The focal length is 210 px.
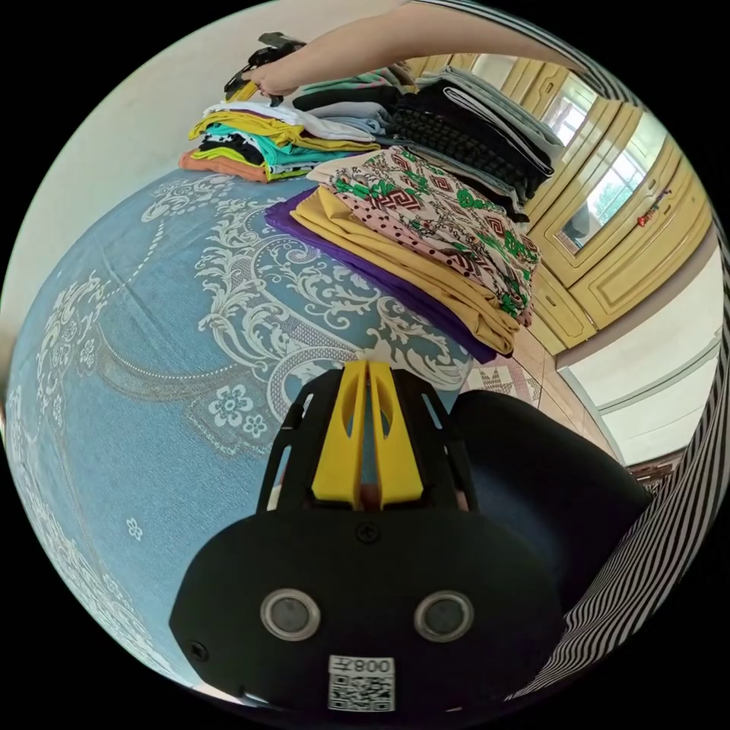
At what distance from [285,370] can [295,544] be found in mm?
175

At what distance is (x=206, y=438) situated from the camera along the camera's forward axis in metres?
0.15

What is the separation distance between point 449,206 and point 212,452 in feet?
1.62

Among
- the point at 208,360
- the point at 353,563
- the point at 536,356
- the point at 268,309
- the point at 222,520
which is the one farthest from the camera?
the point at 536,356

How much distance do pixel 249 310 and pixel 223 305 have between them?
35 mm

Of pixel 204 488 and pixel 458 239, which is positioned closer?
pixel 204 488

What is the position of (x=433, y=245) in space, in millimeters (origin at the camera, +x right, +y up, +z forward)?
(83, 162, 236)

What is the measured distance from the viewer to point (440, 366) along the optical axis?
248 mm

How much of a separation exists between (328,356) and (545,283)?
1570 mm

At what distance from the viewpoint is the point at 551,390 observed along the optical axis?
135.8cm

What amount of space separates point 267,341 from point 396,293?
16.8cm

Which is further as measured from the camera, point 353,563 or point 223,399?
point 223,399

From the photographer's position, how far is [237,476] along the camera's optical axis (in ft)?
0.49

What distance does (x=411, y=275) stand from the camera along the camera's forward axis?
0.806ft

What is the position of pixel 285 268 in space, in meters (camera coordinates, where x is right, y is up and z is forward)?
(-0.110, 0.137, 0.252)

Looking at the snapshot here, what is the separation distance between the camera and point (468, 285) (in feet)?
0.76

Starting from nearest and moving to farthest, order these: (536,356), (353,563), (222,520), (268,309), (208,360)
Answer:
(353,563) < (222,520) < (208,360) < (268,309) < (536,356)

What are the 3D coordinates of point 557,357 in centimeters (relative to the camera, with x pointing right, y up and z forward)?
(173.9, 13.3, 149.0)

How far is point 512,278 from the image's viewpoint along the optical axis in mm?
233

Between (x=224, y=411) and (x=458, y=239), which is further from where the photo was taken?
(x=458, y=239)

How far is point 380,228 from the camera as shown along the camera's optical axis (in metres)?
0.24

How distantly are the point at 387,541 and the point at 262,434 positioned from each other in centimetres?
15.9

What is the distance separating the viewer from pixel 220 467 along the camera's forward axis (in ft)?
0.49
